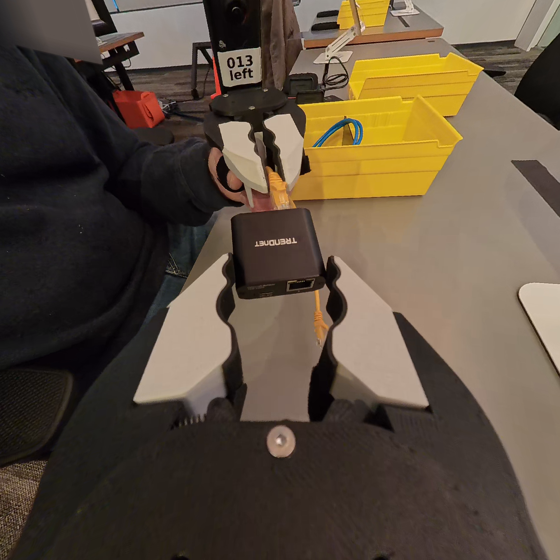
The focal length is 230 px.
Query: Guess how far the small black switch at (275, 242) is from the lens. [millimetres] A rough figure will do.
Result: It's roughly 139 millimetres from the lens.
Query: How much more depth does the grey table at (424, 272) have than the spot at (284, 139), in millimetres? A rough figure will do.
Result: Depth difference is 147 millimetres.
Query: Depth of the spot at (304, 314) from the viewer, in millimetres? A rough figure will do.
Result: 310 millimetres or so.
Query: Which is at a greater distance from the camera, the spot at (129, 135) or the spot at (31, 140)?
Result: The spot at (129, 135) is the farther one.
Query: Between the spot at (220, 82) and the spot at (441, 337), which is at greater depth?
Result: The spot at (441, 337) lies farther out.
Query: how far is the spot at (220, 82) from the spot at (271, 24) in real life
[millimetres] A rough figure will do.
Result: 1901 millimetres
